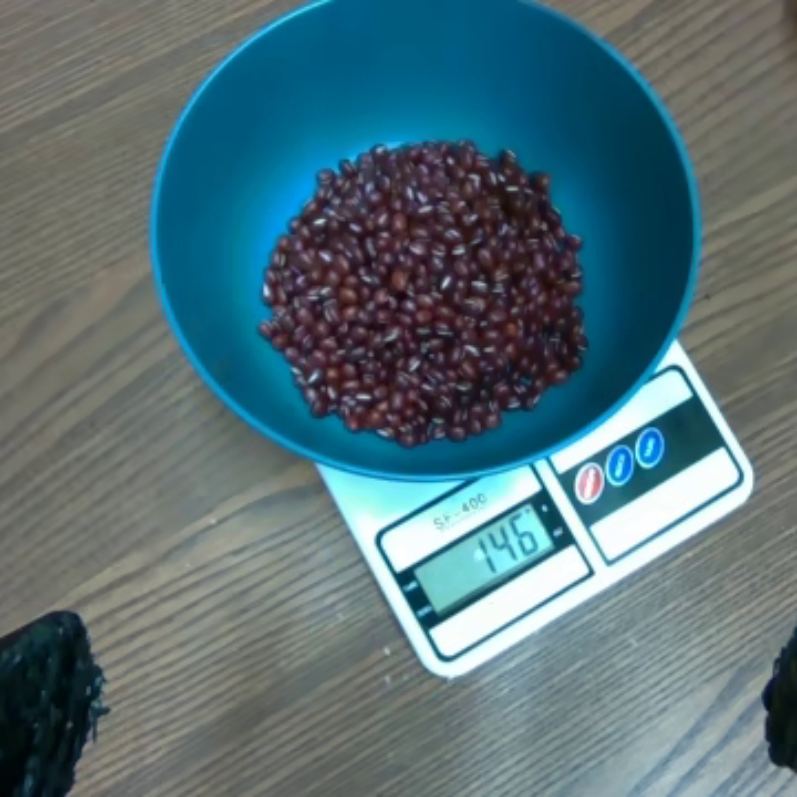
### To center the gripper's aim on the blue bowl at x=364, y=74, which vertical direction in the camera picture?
Nudge it up.

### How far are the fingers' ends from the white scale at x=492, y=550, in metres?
0.185 meters away.

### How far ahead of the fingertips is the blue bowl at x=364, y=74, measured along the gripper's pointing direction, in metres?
Looks like 0.222 meters.

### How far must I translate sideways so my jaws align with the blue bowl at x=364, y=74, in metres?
I'd say 0.030 meters left.

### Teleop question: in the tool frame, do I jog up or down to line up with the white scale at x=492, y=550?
Go down.

